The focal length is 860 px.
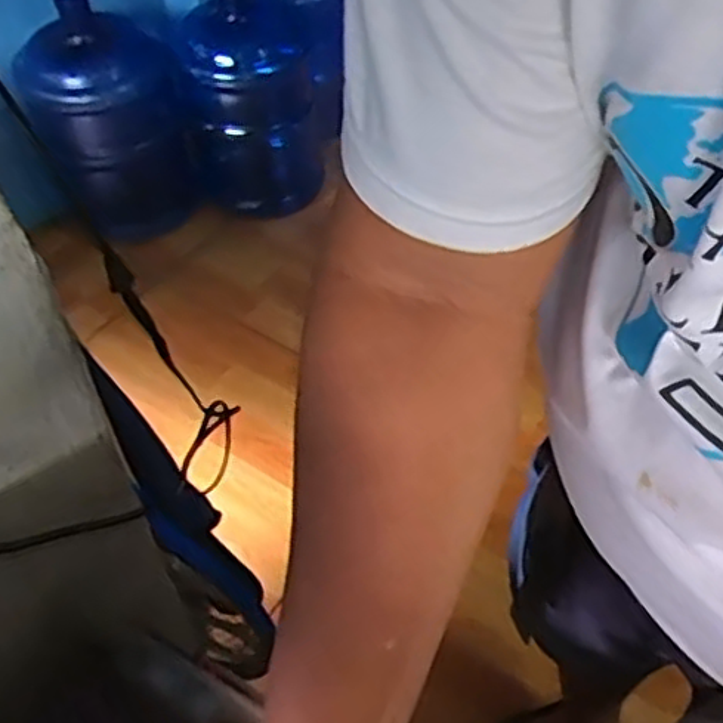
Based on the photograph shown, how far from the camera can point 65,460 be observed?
1.588ft

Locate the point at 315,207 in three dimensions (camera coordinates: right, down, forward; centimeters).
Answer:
(-9.8, -34.5, 192.6)

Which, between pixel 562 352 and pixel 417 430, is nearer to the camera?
pixel 417 430

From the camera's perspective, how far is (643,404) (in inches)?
12.67

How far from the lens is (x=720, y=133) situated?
0.205m

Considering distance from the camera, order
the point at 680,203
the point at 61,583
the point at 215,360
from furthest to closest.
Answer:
1. the point at 215,360
2. the point at 61,583
3. the point at 680,203

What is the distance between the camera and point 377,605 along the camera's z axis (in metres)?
0.334

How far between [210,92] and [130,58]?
154 mm

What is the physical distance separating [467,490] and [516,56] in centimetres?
17.5

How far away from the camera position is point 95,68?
63.10 inches

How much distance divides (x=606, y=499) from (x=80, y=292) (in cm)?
168.0

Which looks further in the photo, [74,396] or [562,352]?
[74,396]

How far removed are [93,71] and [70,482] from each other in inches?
51.27

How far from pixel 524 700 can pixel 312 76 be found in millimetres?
1254

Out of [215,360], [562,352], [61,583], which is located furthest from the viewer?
[215,360]

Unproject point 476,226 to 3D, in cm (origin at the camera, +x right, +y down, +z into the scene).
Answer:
(4.0, -4.6, 28.8)

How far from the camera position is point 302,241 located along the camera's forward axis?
1.862 m

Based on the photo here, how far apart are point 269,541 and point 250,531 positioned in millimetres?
36

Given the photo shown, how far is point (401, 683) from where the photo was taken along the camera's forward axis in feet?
1.145

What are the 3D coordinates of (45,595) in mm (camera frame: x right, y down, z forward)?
(-182, 135, 521)

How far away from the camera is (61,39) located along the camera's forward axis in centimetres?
162.5

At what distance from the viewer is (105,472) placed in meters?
0.518

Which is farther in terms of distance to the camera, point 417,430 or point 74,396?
point 74,396
